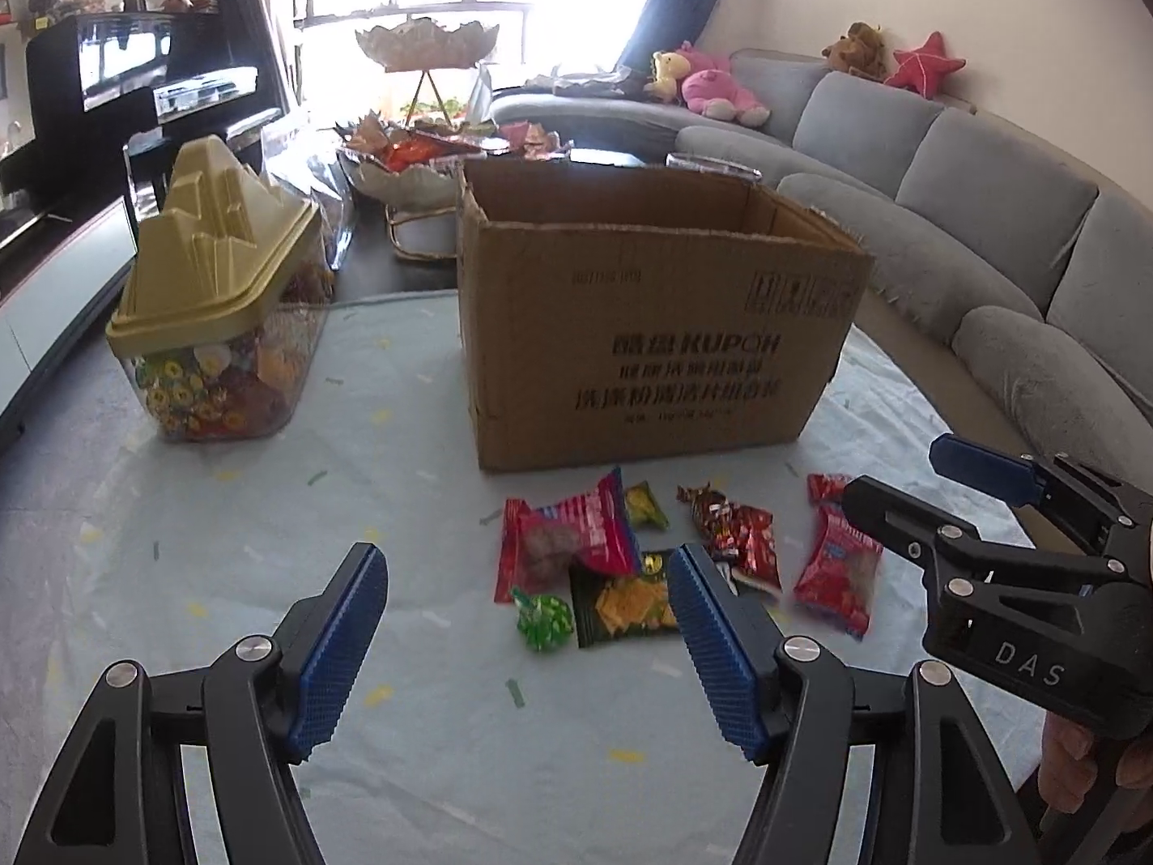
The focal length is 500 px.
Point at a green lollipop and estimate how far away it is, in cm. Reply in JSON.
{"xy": [546, 621], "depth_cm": 20.5}
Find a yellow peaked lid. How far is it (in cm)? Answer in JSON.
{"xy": [226, 325], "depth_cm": 24.7}
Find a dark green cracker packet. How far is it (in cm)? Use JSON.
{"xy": [623, 605], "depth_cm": 22.3}
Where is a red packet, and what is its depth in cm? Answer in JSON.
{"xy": [582, 536], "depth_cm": 22.2}
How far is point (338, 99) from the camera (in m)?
3.081
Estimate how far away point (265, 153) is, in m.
0.406
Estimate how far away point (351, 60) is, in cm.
300.1
